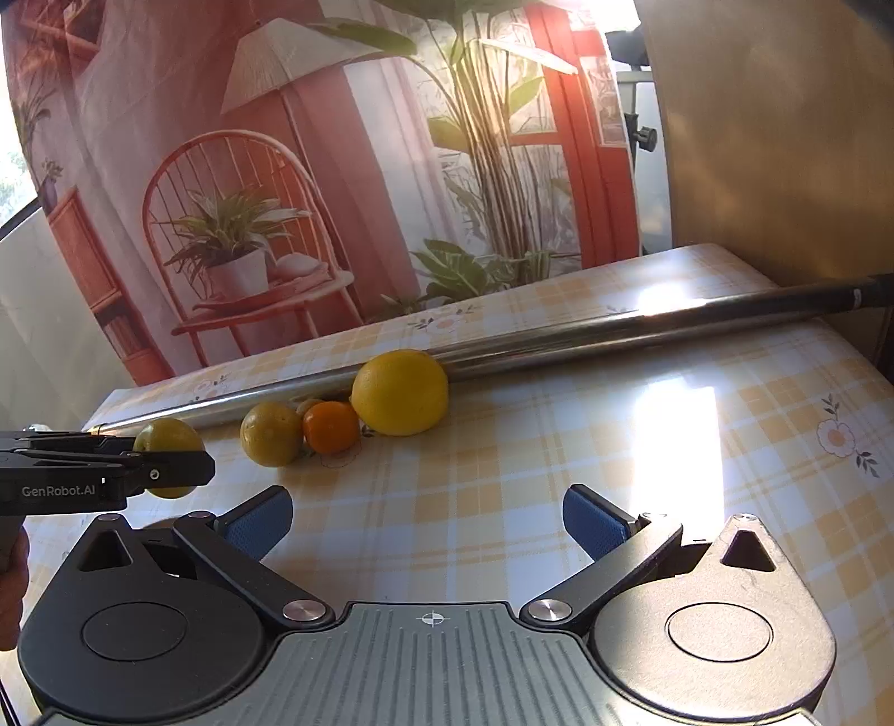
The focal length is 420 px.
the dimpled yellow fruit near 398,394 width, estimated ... 6.1 cm.
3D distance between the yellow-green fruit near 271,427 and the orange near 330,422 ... 4.1 cm.
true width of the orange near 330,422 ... 3.8 cm.
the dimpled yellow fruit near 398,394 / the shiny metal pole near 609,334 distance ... 15.0 cm.
